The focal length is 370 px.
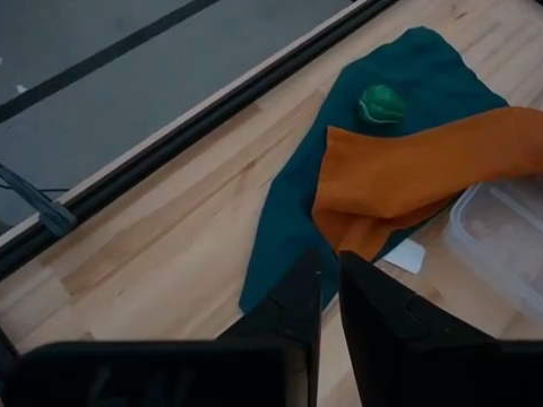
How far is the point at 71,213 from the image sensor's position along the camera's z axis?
0.387 m

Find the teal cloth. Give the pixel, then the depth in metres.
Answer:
(430,84), 0.490 metres

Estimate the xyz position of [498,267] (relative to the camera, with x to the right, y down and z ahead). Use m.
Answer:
(0.215, 0.061, 0.331)

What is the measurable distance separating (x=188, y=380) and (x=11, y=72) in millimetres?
1865

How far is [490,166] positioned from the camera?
35.2cm

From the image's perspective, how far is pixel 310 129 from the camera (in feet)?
1.410

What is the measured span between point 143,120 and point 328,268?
126.5cm

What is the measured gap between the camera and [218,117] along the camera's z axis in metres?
0.443

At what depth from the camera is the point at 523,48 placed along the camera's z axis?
534 millimetres

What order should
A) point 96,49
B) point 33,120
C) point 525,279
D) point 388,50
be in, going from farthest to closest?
1. point 96,49
2. point 33,120
3. point 388,50
4. point 525,279

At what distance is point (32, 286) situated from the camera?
369 mm

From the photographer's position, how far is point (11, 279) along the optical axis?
1.219 feet

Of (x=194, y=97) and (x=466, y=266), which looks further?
(x=194, y=97)

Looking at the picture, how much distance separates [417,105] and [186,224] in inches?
13.08

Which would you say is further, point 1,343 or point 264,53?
point 264,53

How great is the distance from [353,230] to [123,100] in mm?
1348

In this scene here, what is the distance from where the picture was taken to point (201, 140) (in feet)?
1.453

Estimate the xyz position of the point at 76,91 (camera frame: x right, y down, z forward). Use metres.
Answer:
(-0.764, -0.442, 1.489)
